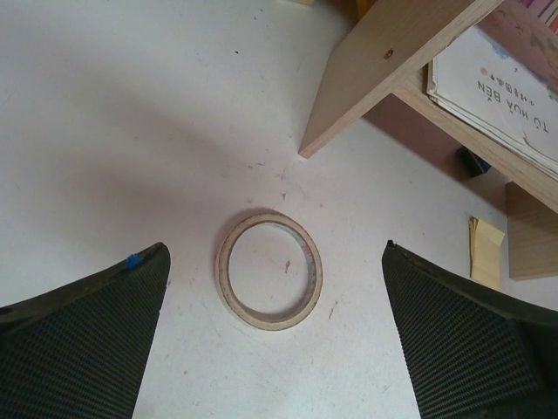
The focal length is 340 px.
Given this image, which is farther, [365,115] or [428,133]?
[428,133]

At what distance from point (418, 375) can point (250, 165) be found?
0.23 metres

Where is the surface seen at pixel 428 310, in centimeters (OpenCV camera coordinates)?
(4.5, 3.0, 10.3)

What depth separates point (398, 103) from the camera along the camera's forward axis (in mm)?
433

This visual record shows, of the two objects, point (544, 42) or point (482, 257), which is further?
point (482, 257)

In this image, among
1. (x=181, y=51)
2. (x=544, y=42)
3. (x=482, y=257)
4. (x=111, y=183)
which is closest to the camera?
(x=111, y=183)

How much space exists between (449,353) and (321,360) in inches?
8.04

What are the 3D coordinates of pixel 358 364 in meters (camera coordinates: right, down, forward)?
(0.068, 0.133, 0.292)

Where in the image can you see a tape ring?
(268, 271)

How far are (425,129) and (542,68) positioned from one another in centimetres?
14.2

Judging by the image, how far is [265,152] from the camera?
0.31 m

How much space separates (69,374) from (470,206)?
18.33 inches

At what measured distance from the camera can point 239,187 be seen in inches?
11.44

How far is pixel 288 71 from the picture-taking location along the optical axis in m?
0.36

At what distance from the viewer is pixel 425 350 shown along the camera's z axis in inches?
4.15

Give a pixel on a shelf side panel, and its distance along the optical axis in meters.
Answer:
[392,70], 0.234 meters

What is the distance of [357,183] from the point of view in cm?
35.7

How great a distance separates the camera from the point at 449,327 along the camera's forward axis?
0.09 metres

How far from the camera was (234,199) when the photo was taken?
0.28 m
